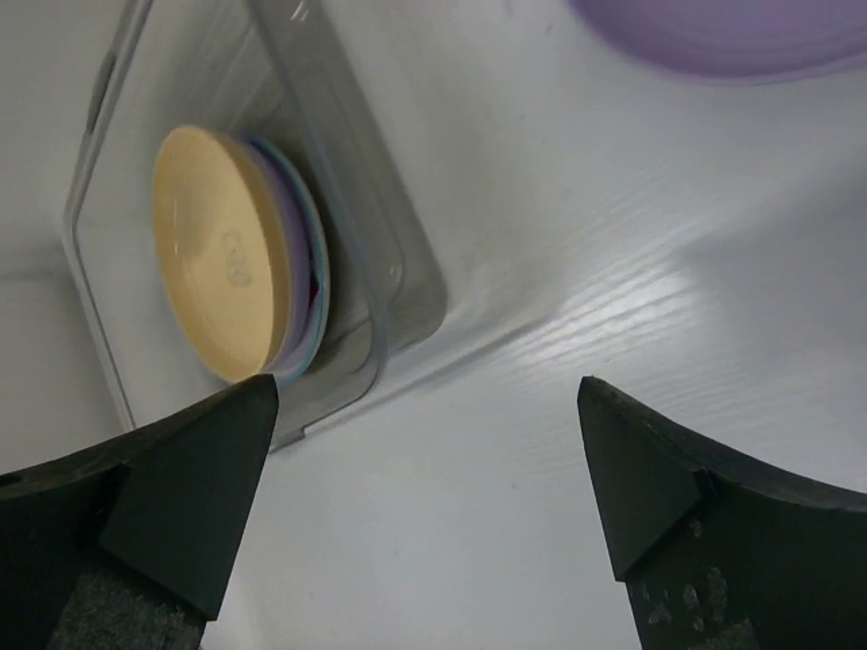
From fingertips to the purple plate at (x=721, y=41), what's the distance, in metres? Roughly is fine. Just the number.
0.18
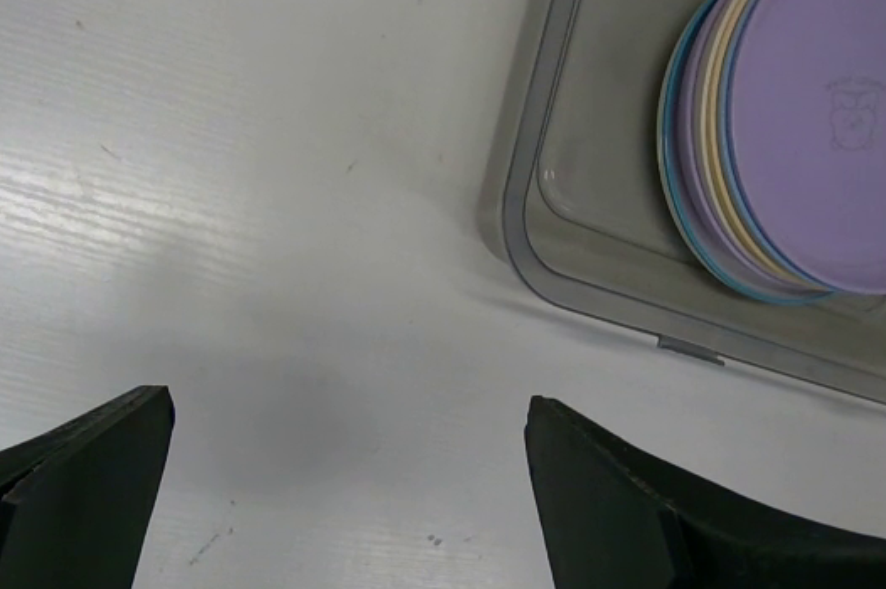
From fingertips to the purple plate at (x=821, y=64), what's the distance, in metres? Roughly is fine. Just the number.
0.37
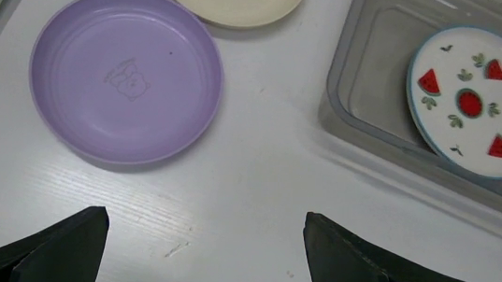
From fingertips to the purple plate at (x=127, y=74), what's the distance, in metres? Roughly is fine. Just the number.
0.30
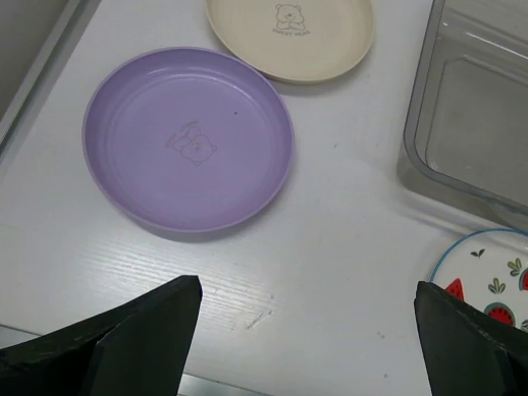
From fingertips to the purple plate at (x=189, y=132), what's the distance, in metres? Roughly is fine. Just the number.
0.32
